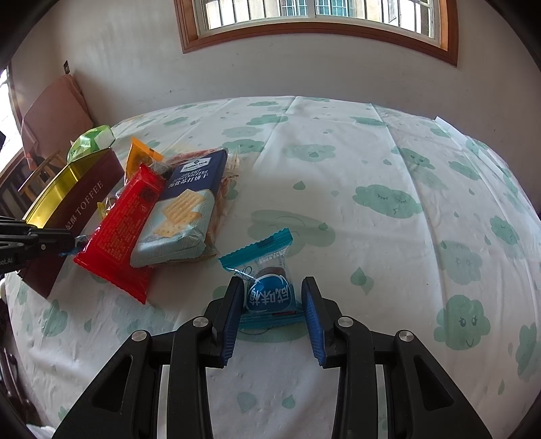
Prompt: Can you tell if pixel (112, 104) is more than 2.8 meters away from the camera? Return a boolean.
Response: False

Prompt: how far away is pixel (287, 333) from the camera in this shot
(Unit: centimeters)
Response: I'd estimate 11 centimeters.

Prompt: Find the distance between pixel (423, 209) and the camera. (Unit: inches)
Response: I'd say 6 inches.

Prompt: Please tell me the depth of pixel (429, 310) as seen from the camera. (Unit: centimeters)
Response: About 10 centimeters from the camera.

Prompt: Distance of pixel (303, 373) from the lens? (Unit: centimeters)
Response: 9 centimeters, roughly.

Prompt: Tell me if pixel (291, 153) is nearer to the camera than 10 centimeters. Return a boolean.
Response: False

